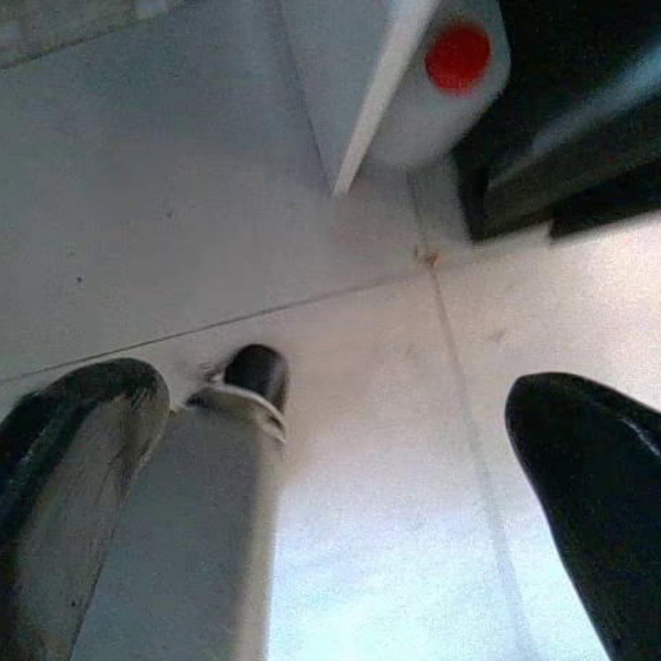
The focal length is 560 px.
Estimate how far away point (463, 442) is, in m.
0.647
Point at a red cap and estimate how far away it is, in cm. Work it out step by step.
Position in the image: (449, 68)
Edge pixels: (430, 45), (485, 69)
Size in the image = sqrt((485 - 430)^2 + (69 - 45)^2) = 60 px
Actual size: about 4.5 cm
Depth = focal length * actual size / size in the image = 560 * 4.5 / 60 = 42.0 cm
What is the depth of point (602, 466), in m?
0.078
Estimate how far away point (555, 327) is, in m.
0.639
